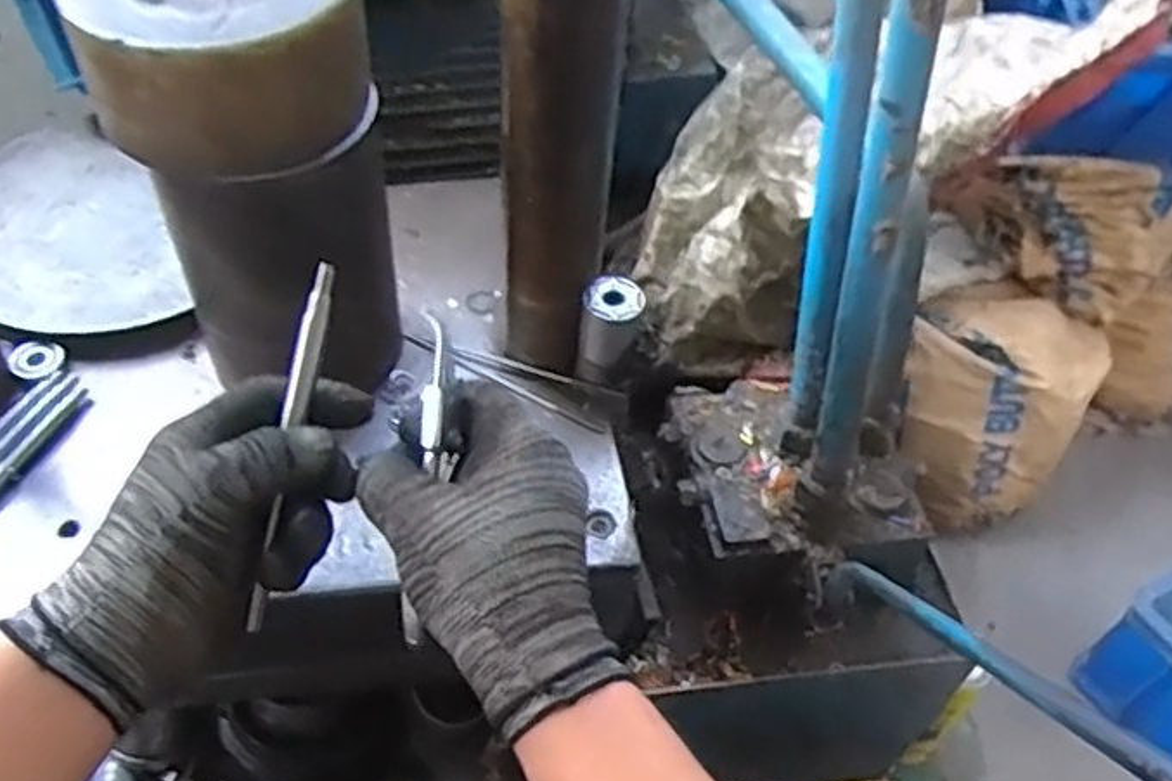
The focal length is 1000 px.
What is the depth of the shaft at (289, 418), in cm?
43.9
